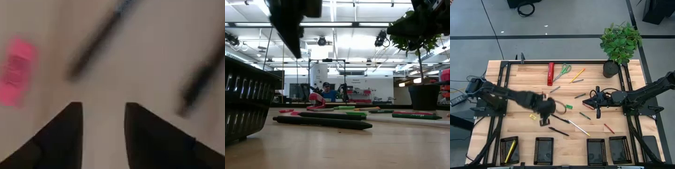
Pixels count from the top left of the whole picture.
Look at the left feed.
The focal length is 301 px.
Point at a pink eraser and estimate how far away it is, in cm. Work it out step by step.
Position in the image: (15, 72)
Edge pixels: (3, 104), (28, 42)
Span in pixels = √((28 − 3)² + (104 − 42)²) = 67 px
Actual span ≈ 5.1 cm
Depth = focal length × actual span / span in pixels = 301 × 5.1 / 67 = 22.9 cm
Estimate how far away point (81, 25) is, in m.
0.232
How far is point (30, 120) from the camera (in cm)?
23.3
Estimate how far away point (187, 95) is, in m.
0.233
